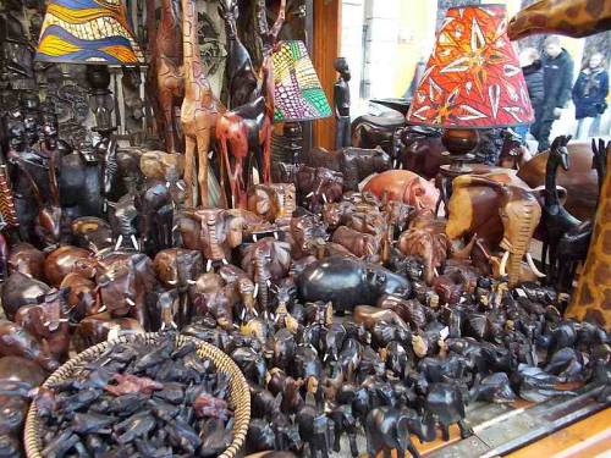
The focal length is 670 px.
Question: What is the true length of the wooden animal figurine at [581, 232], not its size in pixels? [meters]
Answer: 0.275 meters

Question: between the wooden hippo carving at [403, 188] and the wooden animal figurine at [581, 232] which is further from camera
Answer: the wooden hippo carving

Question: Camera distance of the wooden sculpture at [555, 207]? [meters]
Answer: 1.232 meters

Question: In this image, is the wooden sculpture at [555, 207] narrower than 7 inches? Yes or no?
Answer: yes

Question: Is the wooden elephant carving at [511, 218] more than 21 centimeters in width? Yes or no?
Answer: no

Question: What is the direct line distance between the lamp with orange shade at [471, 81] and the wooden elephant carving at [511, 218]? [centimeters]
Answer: 27.2 centimeters

